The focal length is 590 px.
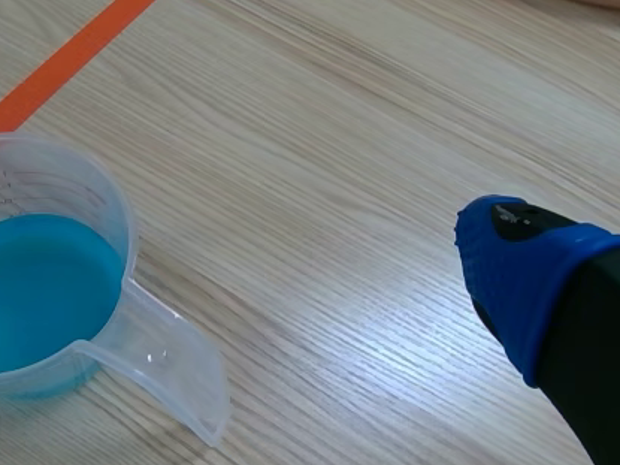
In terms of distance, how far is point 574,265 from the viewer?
0.284ft

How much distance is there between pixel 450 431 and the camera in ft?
0.944

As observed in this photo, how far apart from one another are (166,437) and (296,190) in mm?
144

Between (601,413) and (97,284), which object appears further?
(97,284)

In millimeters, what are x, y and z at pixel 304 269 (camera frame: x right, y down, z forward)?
(-4, 19, 308)

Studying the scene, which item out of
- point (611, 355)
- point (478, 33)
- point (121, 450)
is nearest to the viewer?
point (611, 355)

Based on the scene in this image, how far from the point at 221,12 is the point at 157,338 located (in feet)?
0.818

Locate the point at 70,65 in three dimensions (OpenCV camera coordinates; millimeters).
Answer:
(-143, -100, 335)

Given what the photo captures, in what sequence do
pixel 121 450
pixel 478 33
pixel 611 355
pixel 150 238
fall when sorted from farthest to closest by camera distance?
pixel 478 33 → pixel 150 238 → pixel 121 450 → pixel 611 355

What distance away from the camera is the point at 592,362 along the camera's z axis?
3.33 inches

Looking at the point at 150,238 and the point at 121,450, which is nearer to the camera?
the point at 121,450

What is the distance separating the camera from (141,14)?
362 mm

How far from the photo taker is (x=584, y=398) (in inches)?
3.41

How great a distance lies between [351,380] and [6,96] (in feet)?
0.803

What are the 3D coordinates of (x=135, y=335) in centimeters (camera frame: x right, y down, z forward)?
(-6.1, 3.6, 20.1)

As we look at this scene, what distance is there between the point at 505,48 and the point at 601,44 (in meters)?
0.079

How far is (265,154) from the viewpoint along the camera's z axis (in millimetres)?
334

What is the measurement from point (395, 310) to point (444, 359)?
34mm

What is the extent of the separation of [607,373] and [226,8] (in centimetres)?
35.4

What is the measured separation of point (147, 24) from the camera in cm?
35.9

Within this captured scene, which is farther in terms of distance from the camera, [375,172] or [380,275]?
[375,172]

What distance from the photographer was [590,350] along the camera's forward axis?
85 millimetres

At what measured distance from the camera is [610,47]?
0.431 m
